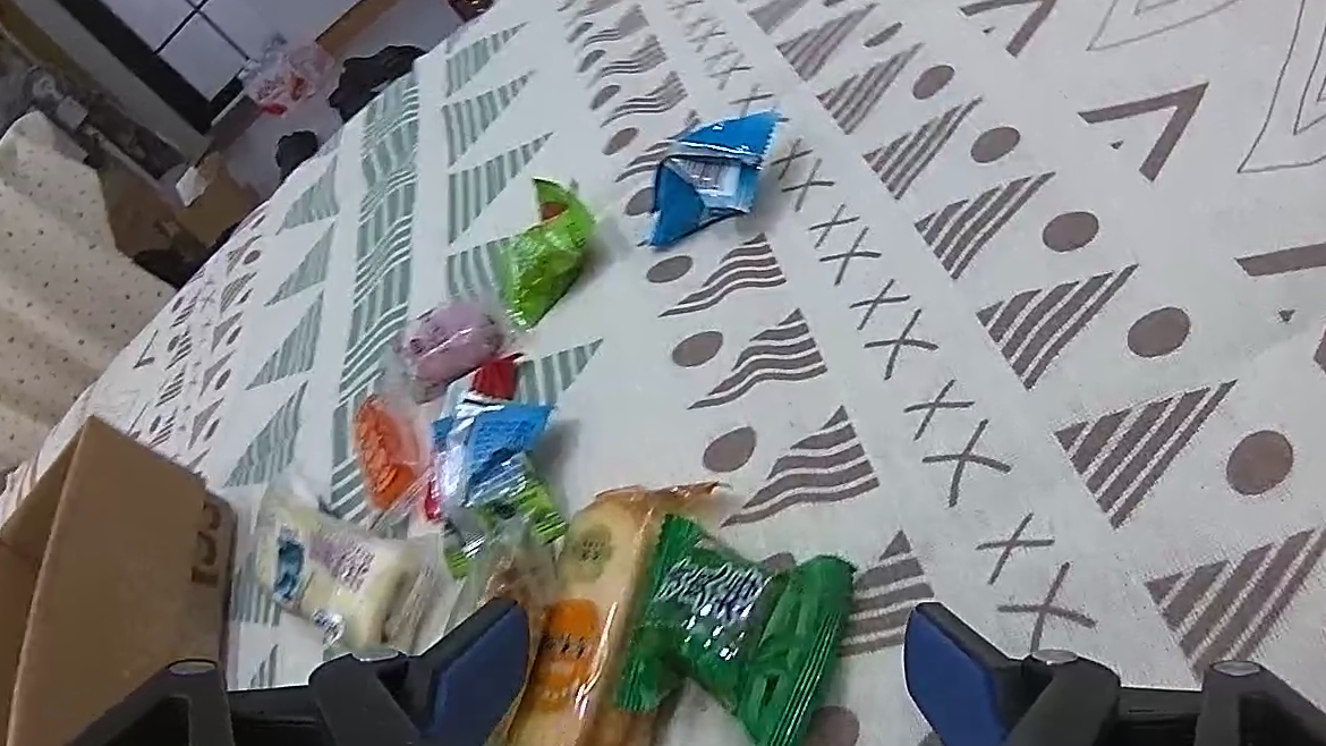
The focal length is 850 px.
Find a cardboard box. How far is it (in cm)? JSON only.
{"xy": [110, 566], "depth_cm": 29.2}
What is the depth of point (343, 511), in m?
0.343
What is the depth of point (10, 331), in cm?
75.5
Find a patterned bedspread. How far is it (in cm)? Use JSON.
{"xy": [1155, 299], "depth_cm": 19.8}
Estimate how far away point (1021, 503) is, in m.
0.193
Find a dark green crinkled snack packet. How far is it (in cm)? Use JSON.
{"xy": [751, 633], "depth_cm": 18.4}
